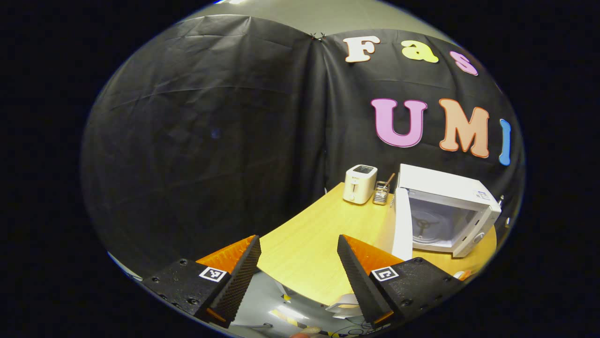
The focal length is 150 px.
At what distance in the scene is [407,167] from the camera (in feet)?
1.464

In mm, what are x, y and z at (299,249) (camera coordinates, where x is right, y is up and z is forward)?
(-1, -263, 395)

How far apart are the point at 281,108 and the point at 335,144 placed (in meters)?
0.425

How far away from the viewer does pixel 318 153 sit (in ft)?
3.008

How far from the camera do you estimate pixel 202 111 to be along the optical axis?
38.9 centimetres

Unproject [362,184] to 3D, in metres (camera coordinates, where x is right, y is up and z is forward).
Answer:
(0.275, -0.063, 0.617)

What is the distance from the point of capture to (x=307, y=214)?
57.6cm

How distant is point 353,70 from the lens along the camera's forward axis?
2.266 feet

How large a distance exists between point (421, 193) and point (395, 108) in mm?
601

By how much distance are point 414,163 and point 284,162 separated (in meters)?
0.695

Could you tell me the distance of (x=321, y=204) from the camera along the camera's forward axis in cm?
64.8

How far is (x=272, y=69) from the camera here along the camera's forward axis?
538mm

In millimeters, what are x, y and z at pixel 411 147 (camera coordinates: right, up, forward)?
(590, 149, 617)

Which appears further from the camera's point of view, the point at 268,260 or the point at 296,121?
the point at 296,121

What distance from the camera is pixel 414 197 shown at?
0.285 meters

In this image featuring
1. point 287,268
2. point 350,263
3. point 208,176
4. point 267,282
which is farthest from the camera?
point 267,282

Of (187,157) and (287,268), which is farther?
(187,157)

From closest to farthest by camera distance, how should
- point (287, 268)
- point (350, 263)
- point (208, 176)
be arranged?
point (350, 263) < point (287, 268) < point (208, 176)

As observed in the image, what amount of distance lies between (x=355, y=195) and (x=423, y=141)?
1.600 ft

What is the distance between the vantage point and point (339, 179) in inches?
37.72

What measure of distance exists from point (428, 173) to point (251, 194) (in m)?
0.696

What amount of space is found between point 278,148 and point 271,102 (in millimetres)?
246

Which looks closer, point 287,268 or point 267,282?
point 287,268
